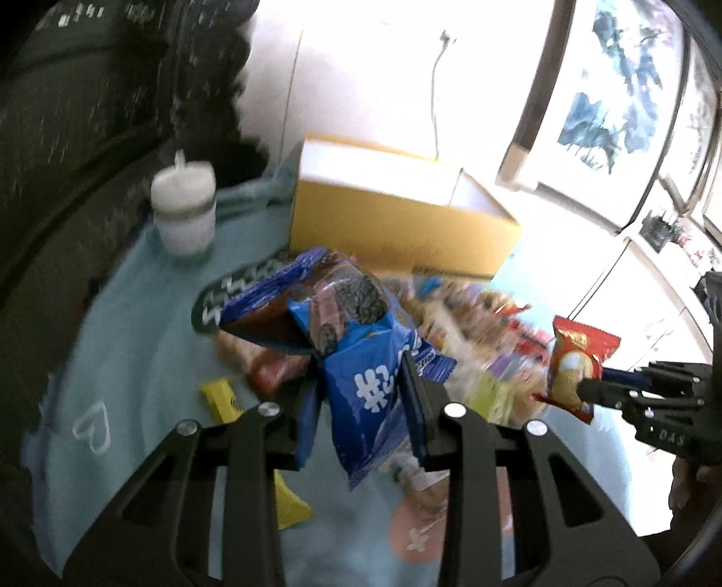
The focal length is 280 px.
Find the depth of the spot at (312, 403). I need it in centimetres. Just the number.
8.3
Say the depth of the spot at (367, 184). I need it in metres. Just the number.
0.506
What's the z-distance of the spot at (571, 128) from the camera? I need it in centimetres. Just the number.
42.4
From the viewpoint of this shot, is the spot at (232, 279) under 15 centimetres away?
No
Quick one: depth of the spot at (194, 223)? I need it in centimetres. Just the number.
26.1
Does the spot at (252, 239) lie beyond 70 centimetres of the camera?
No
